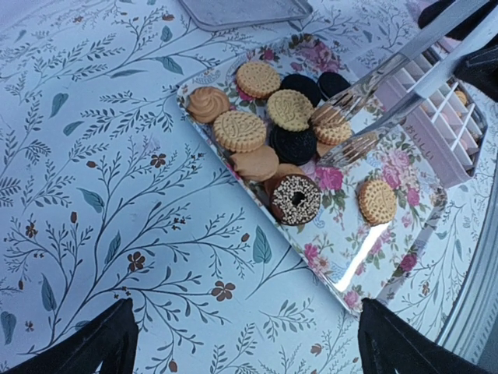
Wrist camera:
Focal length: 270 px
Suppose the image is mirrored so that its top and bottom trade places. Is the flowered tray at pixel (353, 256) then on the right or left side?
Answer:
right
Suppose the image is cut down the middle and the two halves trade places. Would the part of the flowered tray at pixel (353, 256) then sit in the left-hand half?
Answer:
yes
